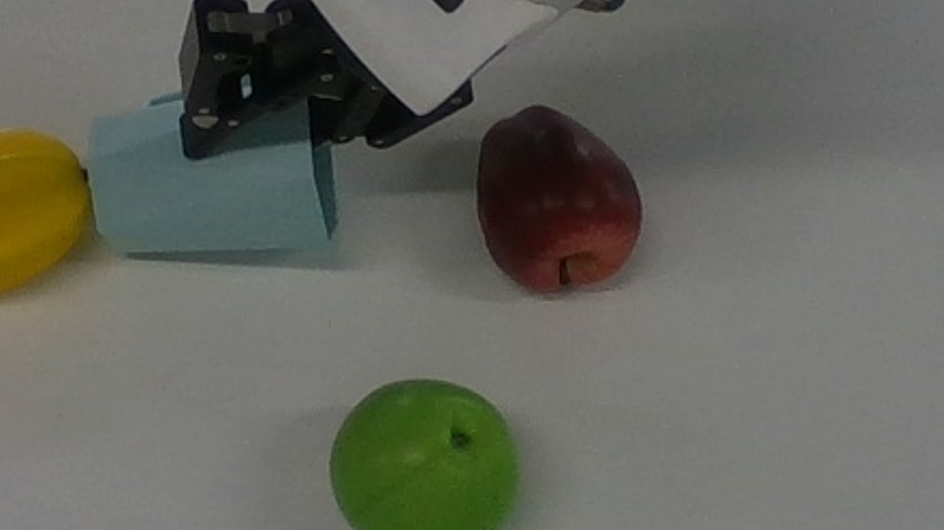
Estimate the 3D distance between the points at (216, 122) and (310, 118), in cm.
4.7
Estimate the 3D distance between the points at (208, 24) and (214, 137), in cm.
8.3
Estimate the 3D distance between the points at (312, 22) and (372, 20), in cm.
9.3
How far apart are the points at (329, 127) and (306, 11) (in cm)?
9.3
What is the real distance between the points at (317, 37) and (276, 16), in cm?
2.1
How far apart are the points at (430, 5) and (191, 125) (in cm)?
19.7
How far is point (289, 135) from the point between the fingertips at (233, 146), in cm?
2.6
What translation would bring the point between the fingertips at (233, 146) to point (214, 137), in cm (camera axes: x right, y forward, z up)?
-0.5, -3.7, 0.1
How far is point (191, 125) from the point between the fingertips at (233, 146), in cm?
3.9
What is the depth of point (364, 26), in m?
0.669
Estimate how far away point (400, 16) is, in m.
0.670
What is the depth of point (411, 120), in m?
0.847
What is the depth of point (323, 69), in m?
0.784
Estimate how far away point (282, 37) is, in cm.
77.0
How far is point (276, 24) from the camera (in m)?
0.774
